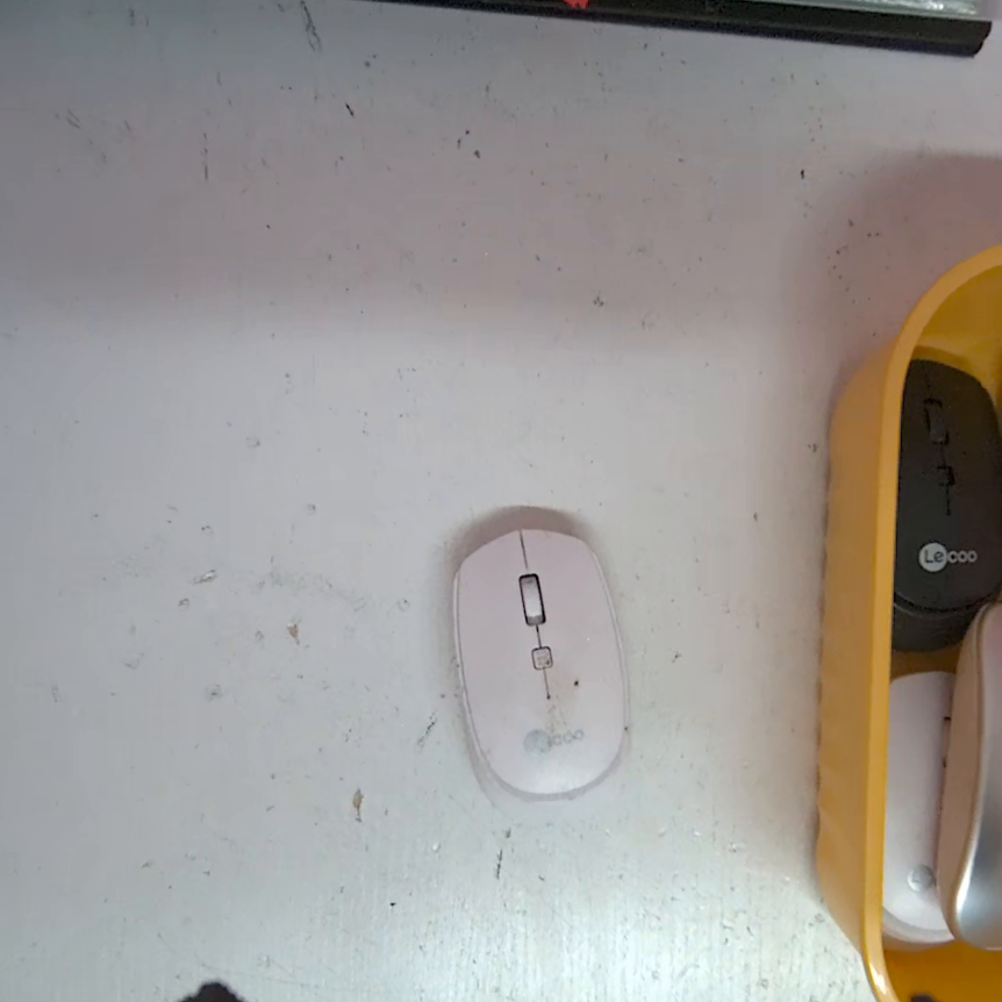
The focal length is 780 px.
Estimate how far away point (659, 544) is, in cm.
29.4
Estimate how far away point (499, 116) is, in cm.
28.1
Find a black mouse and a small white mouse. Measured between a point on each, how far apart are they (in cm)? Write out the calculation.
Black mouse: pixel (952, 486), depth ≈ 27.3 cm
Small white mouse: pixel (534, 612), depth ≈ 26.8 cm
Difference across the image ≈ 15.2 cm
Depth difference = 27.3 − 26.8 = 0.5 cm
Straight-line distance = √(difference across the image² + depth difference²) = √(15.2² + 0.5²) = 15.2 cm
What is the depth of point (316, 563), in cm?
28.3
